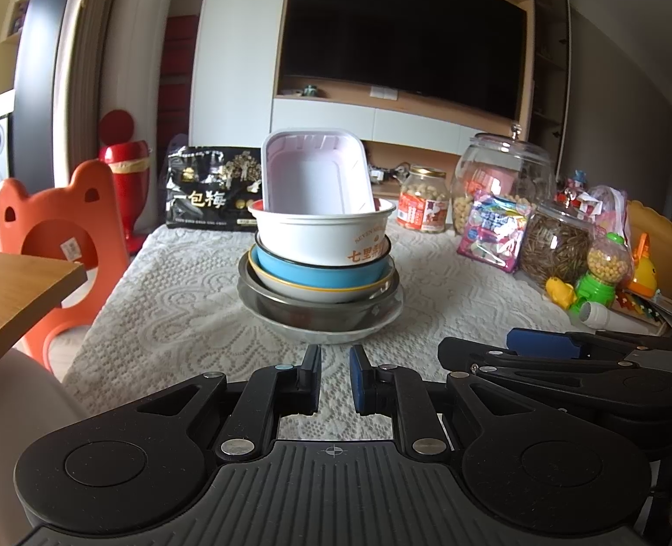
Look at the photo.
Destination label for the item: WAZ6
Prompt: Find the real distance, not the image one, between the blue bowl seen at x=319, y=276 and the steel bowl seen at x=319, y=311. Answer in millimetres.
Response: 31mm

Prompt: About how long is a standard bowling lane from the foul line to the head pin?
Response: A standard bowling lane is about 18 metres (60 feet) from the foul line to the head pin.

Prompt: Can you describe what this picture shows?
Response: A black robot gripper faces a stack of bowls and containers on a covered table, with jars, snack packs and toys around them in a living room.

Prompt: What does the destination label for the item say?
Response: WAZ6

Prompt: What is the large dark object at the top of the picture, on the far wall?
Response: A television screen

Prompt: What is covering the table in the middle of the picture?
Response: A white textured tablecloth

